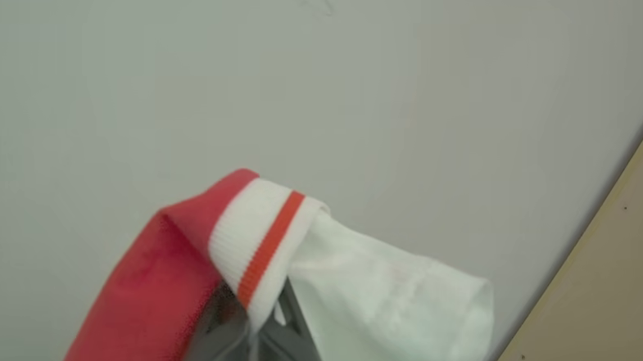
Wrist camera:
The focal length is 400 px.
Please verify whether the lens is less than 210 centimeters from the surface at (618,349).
yes
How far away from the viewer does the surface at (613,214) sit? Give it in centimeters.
79.4 centimeters
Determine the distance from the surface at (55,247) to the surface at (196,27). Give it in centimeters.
29.5 centimeters
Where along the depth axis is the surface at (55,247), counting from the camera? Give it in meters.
0.424 meters
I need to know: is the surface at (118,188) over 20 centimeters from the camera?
yes
